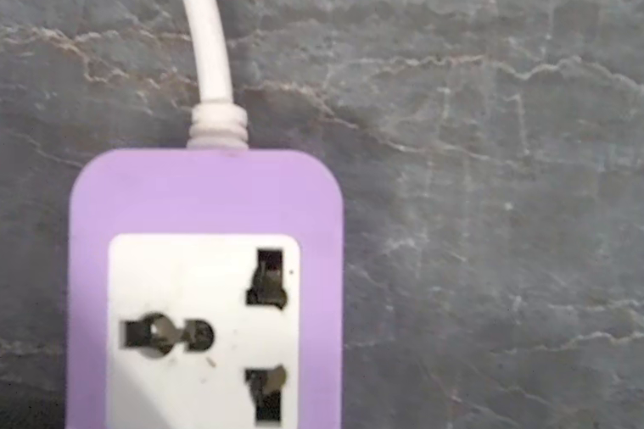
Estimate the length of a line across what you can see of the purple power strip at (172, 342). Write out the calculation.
Real size ≈ 4.8 cm
Edge pixels: (67, 341), (341, 345)
Size in pixels = √((341 - 67)² + (345 - 341)²) = 274 px
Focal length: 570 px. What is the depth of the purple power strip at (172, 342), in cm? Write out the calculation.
Depth = focal length × real size / size in pixels = 570 × 4.8 / 274 = 10.0 cm
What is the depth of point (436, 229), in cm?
12.9
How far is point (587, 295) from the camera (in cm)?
12.7
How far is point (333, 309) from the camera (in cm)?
9.9
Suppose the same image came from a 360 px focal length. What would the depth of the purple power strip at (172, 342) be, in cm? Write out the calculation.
Depth = focal length × real size / size in pixels = 360 × 4.8 / 274 = 6.3 cm
